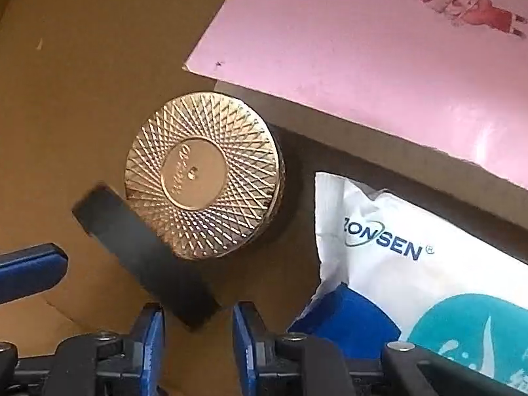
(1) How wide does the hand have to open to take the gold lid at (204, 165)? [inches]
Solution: 2.0 inches
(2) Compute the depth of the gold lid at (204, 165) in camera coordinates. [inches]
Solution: 6.1 inches
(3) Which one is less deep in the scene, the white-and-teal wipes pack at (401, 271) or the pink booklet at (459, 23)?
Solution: the white-and-teal wipes pack
